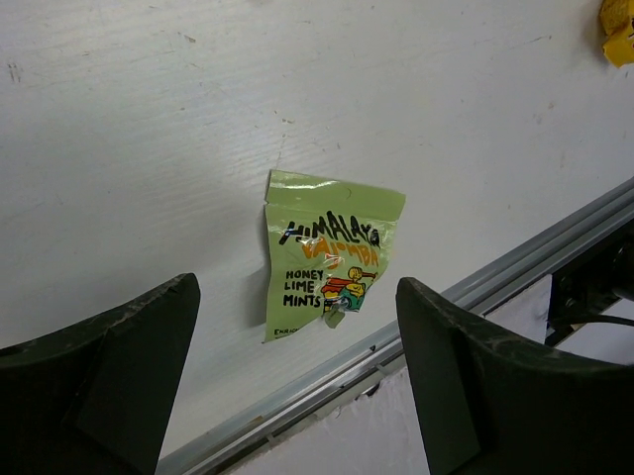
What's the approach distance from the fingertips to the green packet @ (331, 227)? 0.064 metres
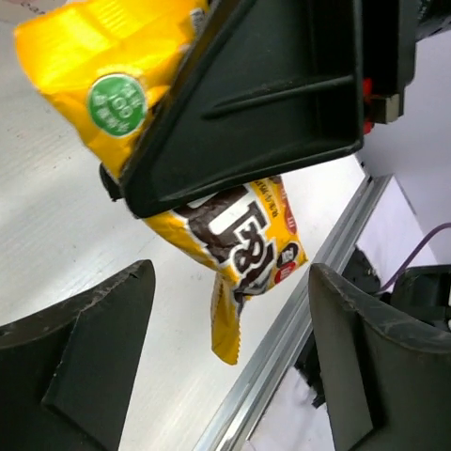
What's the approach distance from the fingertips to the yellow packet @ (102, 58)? 0.013 metres
